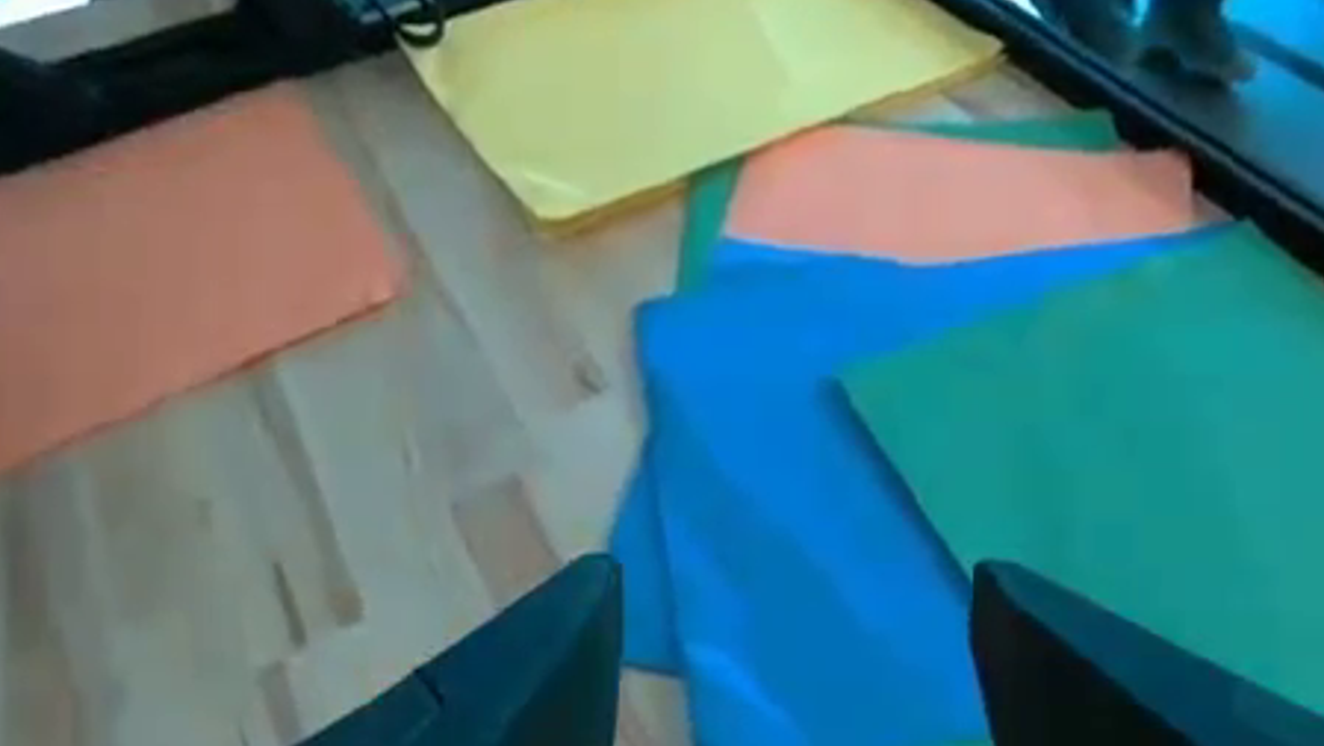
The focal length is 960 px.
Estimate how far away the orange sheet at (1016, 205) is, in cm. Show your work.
Actual size ≈ 22.9 cm
Endpoints: (742, 181), (1191, 221)
Size in the image = √((1191 − 742)² + (221 − 181)²) = 451 px
Depth = focal length × actual size / size in the image = 960 × 22.9 / 451 = 48.7 cm
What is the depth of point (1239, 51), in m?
1.93
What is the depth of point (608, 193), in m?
0.51
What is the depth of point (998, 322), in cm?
43.3
